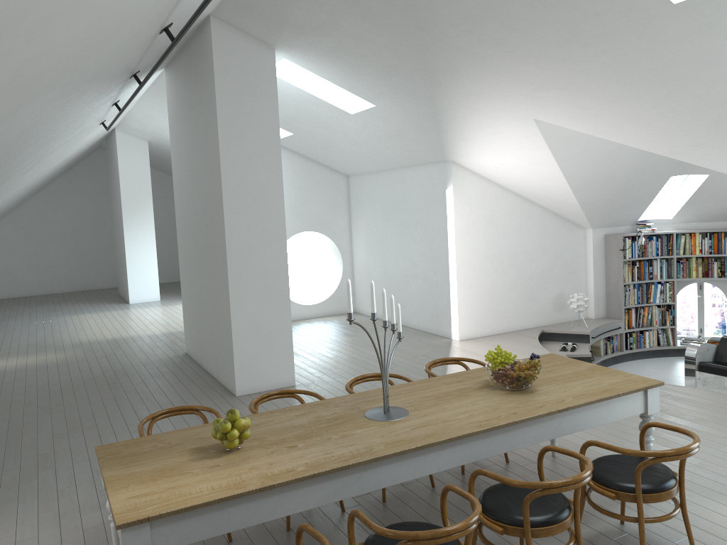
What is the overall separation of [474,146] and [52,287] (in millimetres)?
14303

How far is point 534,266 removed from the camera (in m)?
9.79

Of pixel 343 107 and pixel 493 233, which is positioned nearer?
pixel 343 107

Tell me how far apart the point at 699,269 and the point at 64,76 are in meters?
9.66

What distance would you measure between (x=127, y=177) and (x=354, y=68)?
9600mm

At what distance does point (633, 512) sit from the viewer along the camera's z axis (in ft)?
13.2

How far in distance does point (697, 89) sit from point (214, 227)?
5010 mm

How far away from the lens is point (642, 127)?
6056mm

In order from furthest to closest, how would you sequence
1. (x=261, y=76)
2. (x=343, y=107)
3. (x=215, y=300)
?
1. (x=343, y=107)
2. (x=215, y=300)
3. (x=261, y=76)

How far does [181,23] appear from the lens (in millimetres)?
5789

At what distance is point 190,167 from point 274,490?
19.3ft

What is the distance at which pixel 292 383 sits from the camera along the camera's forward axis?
23.9ft

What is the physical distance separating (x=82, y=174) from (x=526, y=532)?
17811 mm

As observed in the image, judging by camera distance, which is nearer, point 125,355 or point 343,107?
point 343,107

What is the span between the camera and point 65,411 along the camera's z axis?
6.75 m

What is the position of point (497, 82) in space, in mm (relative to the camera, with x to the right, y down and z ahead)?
(1297, -1658, 6100)

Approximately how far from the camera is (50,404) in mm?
7070

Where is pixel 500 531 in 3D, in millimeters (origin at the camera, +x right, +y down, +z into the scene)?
(665, 1344, 3047)

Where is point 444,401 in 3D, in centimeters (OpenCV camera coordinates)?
(51, 92, 392)

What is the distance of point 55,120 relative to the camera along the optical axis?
5878 mm

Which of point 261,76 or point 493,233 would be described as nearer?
point 261,76

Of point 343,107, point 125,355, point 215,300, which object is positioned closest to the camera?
point 215,300

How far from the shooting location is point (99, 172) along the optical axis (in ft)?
59.8
